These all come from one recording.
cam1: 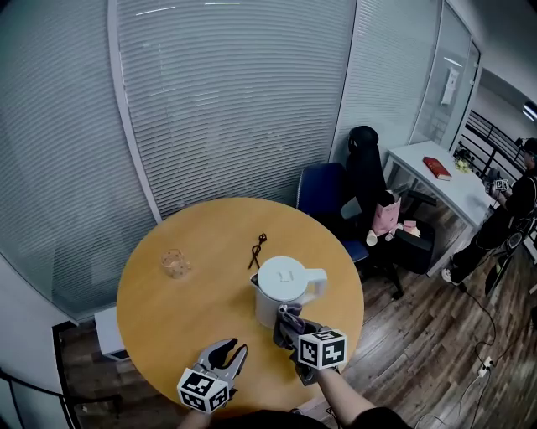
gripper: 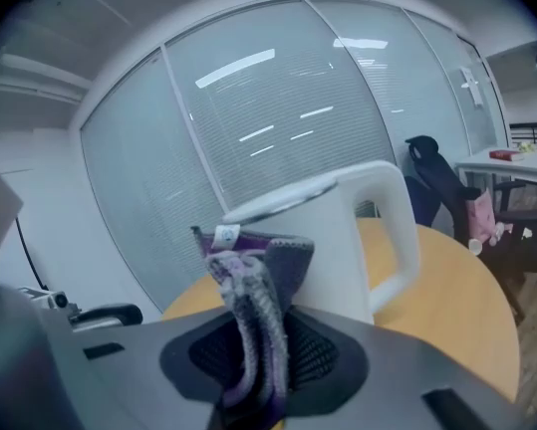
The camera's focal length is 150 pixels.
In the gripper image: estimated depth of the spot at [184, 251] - 36 in
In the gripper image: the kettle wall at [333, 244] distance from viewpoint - 4 in
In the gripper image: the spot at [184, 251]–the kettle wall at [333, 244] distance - 41 in
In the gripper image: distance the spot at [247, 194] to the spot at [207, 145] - 14 in
